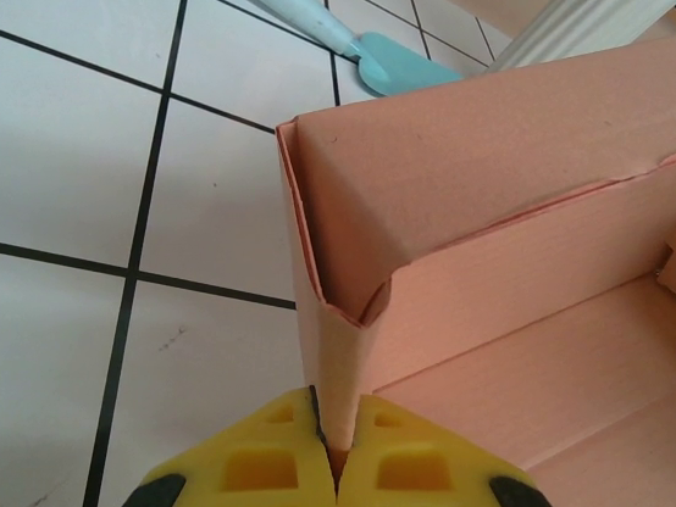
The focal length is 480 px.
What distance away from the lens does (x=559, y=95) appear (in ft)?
0.28

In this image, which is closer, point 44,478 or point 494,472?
point 494,472

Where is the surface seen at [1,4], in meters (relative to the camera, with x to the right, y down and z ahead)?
(-0.145, -0.108, 0.203)

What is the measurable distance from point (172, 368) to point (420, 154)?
0.13 metres

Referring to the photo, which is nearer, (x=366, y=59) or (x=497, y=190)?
(x=497, y=190)

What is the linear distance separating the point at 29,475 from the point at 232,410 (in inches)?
2.39

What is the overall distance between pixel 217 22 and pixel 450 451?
0.908 ft

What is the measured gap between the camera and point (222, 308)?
185mm

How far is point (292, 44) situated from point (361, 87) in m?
0.05

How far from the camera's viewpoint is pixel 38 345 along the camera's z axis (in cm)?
14.5

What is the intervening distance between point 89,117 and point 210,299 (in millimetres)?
93

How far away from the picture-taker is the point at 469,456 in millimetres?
69

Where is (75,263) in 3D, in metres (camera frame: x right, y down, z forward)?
(-0.090, 0.004, 0.164)

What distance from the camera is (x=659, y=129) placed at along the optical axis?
80 mm

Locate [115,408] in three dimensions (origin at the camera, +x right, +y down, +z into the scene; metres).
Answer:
(-0.069, 0.048, 0.148)

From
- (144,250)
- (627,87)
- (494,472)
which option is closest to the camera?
(494,472)

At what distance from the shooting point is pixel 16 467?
0.13 m

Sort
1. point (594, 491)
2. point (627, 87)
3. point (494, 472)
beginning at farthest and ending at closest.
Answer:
point (594, 491) → point (627, 87) → point (494, 472)

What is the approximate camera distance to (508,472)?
0.214 ft

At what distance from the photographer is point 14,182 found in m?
0.17

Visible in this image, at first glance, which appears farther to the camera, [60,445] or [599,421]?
[599,421]

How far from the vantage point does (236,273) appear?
196 mm
